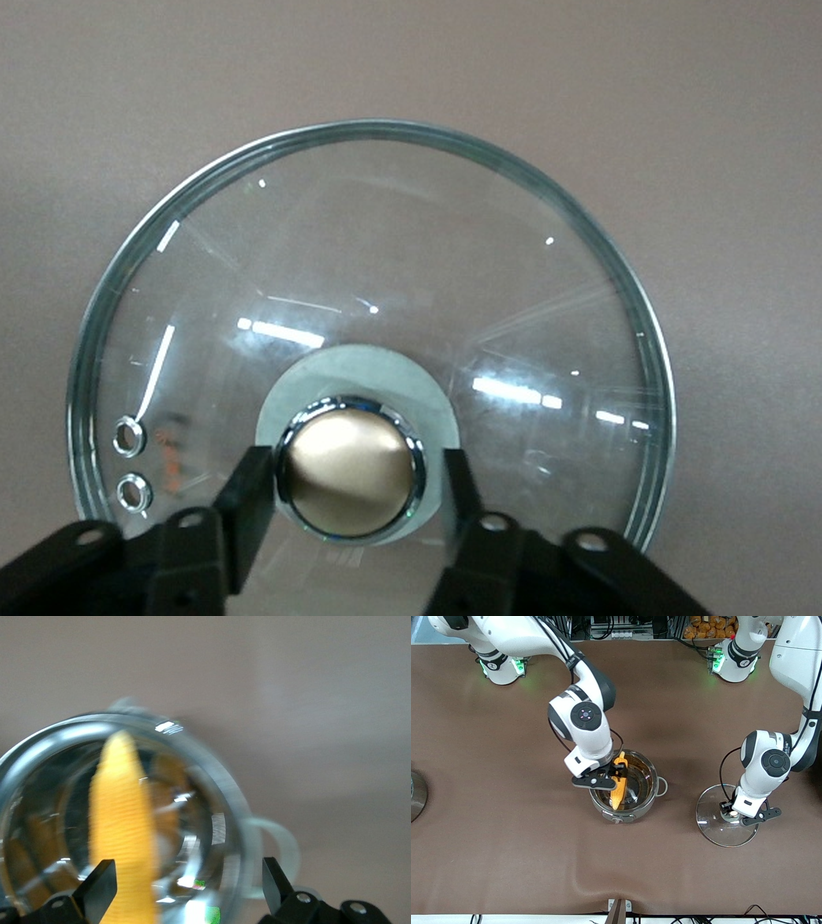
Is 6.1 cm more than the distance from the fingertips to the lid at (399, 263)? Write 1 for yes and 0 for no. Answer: 0
